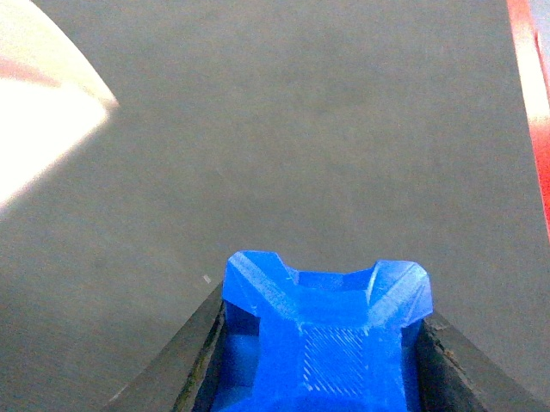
[request] Let me know how far beyond the spot at (166, 370) the spot at (354, 192) sits along the viewing direction. (in cm)
[reply] Roughly 27 centimetres
[request] Can you tell if the spot at (142, 81) is closer to the camera than the spot at (244, 372)? Answer yes or no.
[reply] No
[request] Estimate how far from the lens the spot at (204, 359) is. (in cm)
[reply] Roughly 7 centimetres
[request] Please report the distance between the lens and the spot at (404, 322). (in cm)
[reply] Roughly 7 centimetres
